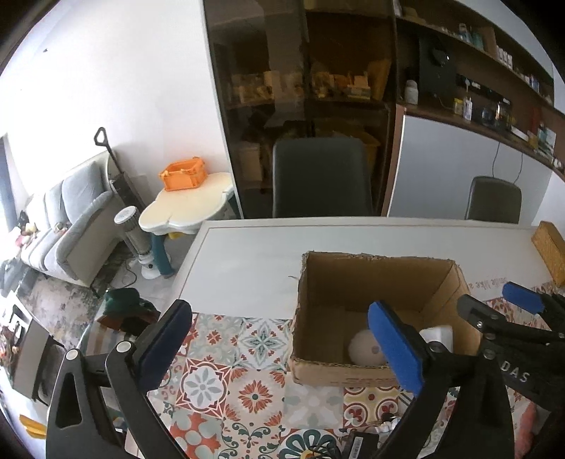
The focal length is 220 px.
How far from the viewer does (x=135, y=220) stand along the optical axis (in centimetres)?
118.8

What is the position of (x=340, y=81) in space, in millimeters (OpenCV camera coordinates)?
(314, -831, 882)

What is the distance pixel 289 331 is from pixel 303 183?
0.598 m

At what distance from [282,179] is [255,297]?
0.527 meters

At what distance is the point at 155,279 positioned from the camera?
1.427m

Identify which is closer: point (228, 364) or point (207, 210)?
point (228, 364)

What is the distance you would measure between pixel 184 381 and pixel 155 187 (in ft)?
5.699

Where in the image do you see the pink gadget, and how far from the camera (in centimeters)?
(366, 351), 27.9 centimeters

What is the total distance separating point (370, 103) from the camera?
0.848 meters

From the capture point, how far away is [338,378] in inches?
8.61

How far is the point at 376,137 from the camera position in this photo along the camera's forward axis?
100.3cm

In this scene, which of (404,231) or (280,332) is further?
(404,231)

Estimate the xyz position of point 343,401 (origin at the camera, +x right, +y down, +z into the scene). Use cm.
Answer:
(9.8, 24.8, 25.6)

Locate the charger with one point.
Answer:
[438,334]

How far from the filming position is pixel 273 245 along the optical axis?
52.5 centimetres

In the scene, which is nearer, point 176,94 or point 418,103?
point 418,103

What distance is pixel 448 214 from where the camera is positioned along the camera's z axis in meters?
0.973

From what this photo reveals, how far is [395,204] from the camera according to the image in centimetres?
100.9

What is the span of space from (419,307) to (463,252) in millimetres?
277
